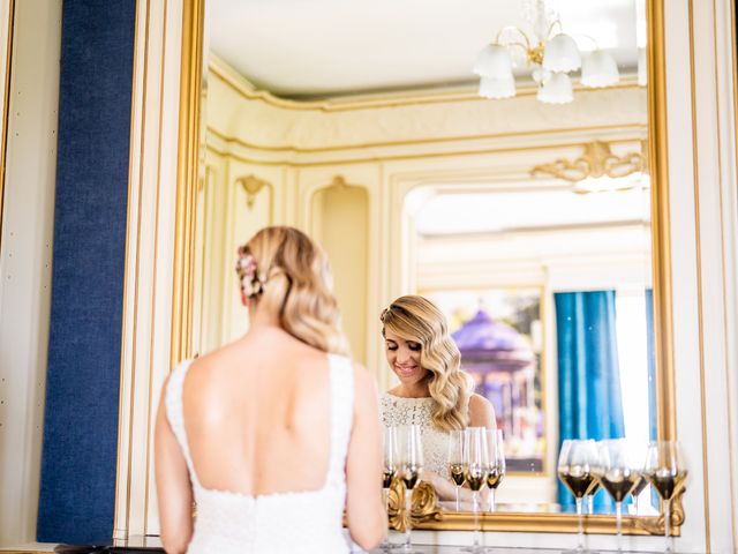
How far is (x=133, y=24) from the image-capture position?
3166mm

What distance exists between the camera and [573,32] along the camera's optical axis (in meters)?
2.93

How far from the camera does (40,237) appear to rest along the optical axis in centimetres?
312

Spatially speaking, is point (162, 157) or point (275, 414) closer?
point (275, 414)

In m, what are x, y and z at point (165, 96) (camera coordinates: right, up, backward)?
(-0.66, 0.58, -3.08)

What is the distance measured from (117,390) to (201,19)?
48.0 inches

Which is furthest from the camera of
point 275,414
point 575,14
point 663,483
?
point 575,14

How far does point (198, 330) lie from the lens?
295 centimetres

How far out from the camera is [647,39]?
2.73 meters

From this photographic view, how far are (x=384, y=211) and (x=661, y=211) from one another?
0.86 metres

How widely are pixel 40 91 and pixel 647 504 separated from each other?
2.31m

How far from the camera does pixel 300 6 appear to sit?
10.3 ft

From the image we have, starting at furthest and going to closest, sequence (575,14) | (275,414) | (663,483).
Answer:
(575,14) > (663,483) > (275,414)

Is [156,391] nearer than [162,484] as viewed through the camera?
No

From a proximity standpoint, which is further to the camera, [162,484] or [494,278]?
[494,278]

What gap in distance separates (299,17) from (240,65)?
0.25m

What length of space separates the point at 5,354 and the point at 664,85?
85.8 inches

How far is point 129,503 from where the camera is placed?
292 cm

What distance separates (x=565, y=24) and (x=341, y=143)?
801 mm

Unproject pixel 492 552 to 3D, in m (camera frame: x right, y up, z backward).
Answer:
(0.33, -0.74, -2.56)

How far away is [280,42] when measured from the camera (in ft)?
10.5

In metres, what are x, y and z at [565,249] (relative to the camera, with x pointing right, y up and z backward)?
(0.58, 0.08, -2.81)

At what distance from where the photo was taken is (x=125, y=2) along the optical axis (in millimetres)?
3195
